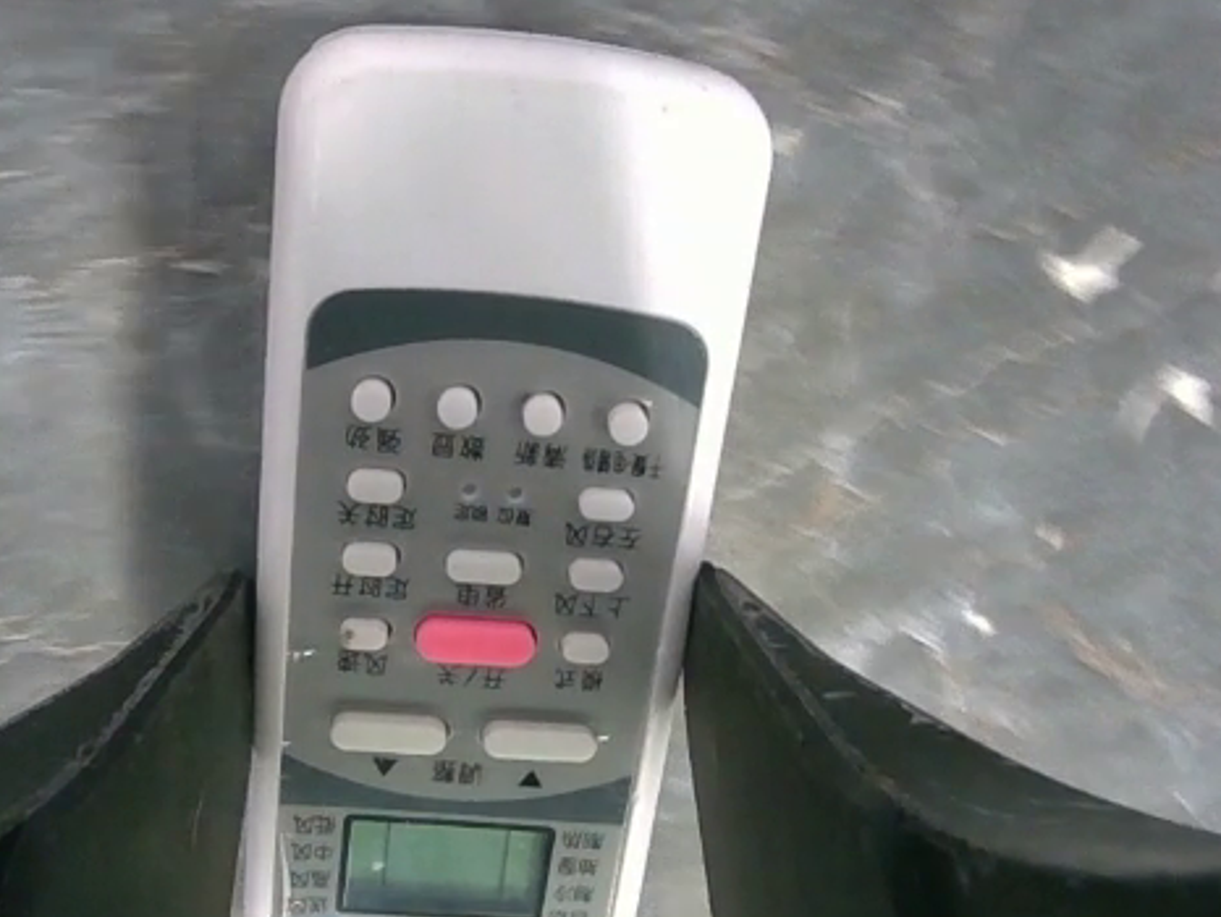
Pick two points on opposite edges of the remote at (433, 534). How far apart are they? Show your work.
Real size ≈ 5.0 cm
Edges: (260, 525), (700, 548)
Size in the image = √((700 - 260)² + (548 - 525)²) = 441 px
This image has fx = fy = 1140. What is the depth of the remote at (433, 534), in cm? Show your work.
Distance from the camera = focal length × real size / size in the image = 1140 × 5.0 / 441 = 12.9 cm
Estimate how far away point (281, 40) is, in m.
0.129
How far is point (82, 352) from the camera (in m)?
0.139
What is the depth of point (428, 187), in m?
0.117
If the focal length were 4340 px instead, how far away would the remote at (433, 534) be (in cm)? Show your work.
Distance from the camera = focal length × real size / size in the image = 4340 × 5.0 / 441 = 49.2 cm
